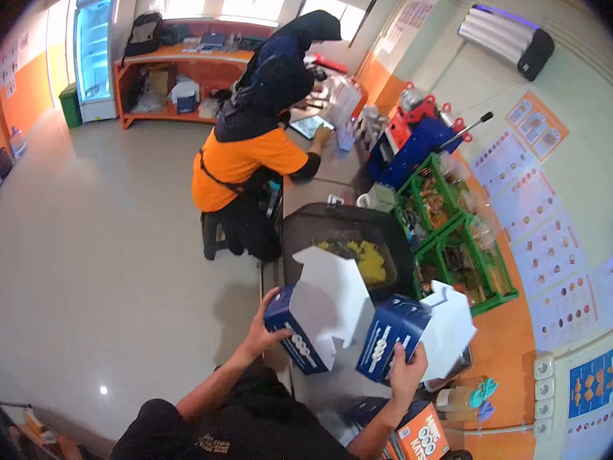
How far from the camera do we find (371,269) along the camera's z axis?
0.75 meters

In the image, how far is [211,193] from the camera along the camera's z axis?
98.5 cm

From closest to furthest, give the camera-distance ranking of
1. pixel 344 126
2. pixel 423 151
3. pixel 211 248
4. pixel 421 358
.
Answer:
pixel 421 358 → pixel 423 151 → pixel 344 126 → pixel 211 248

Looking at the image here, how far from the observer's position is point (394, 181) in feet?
3.08

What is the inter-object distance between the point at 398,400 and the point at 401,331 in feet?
0.45

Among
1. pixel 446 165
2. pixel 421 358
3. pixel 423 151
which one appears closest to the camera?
pixel 421 358

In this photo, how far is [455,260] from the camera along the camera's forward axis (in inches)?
28.06

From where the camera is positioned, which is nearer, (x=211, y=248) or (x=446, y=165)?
(x=446, y=165)

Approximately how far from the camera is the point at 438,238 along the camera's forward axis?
714 mm

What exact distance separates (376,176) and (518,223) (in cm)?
67.3

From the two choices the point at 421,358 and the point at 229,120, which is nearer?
the point at 421,358

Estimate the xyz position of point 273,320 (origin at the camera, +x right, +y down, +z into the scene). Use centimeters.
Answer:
(-6.1, 16.5, 40.3)

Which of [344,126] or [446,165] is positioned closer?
[446,165]

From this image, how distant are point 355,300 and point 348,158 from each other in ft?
2.94

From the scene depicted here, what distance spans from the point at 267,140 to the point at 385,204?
0.52m

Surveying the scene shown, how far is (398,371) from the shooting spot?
0.34 metres

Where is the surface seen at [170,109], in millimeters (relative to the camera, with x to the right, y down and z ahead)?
(-1396, -1249, 1876)

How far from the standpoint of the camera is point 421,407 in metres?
0.34

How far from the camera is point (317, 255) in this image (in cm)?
48.0

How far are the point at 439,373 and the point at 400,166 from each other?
2.609 ft

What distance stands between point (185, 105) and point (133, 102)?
24.03 inches

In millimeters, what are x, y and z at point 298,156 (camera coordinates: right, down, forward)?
(-30, -282, 872)

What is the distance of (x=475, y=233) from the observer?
0.59 metres
